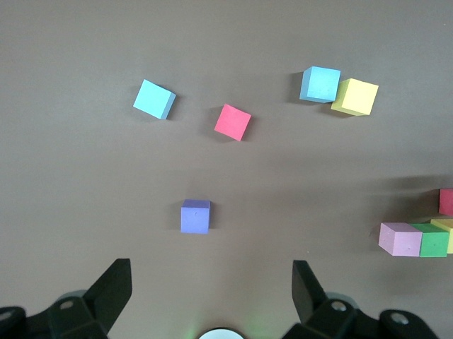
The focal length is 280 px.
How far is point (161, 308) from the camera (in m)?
0.703
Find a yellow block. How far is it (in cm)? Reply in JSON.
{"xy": [356, 94], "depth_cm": 55.8}
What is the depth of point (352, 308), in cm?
10.3
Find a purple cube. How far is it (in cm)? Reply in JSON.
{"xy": [194, 210], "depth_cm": 59.8}
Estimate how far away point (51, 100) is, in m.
0.608
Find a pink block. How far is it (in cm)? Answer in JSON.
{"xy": [233, 120], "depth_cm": 56.3}
